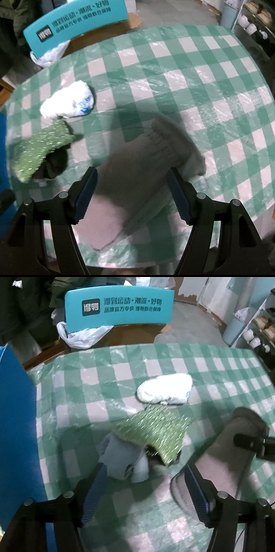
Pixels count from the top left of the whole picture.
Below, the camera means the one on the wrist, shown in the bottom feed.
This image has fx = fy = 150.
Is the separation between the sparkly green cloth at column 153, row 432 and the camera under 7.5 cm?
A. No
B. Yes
A. No

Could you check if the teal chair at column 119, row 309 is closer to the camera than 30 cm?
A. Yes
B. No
B. No

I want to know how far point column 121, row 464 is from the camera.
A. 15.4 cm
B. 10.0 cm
A. 15.4 cm

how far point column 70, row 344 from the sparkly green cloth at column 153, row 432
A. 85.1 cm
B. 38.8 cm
B. 38.8 cm

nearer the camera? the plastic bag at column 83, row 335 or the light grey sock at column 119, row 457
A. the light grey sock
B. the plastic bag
A. the light grey sock

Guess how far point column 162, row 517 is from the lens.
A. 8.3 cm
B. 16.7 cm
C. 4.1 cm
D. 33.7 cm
B. 16.7 cm

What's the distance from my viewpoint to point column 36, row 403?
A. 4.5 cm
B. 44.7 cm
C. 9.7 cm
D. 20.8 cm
D. 20.8 cm

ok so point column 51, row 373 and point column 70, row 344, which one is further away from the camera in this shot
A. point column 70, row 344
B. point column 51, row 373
A. point column 70, row 344

